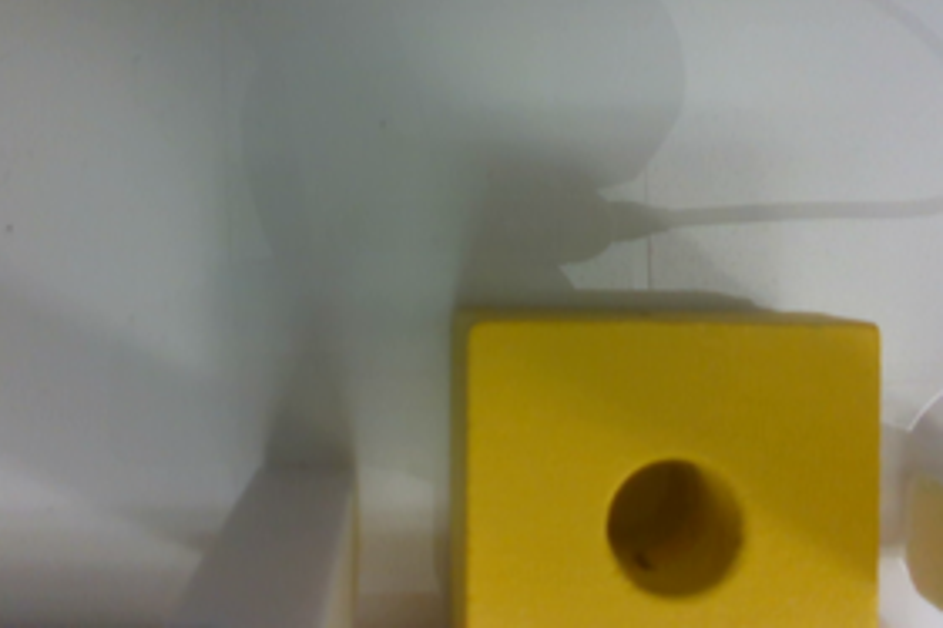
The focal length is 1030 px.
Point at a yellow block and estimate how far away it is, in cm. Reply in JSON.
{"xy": [639, 502], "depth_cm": 14.6}
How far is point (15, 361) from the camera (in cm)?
15.0
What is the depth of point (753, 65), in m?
0.154
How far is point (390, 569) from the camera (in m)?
0.153
